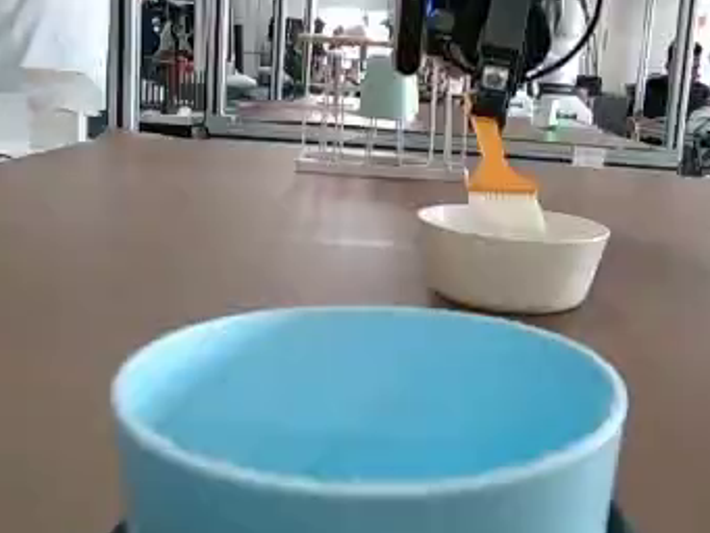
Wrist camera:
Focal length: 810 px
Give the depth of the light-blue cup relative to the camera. 3.3 inches
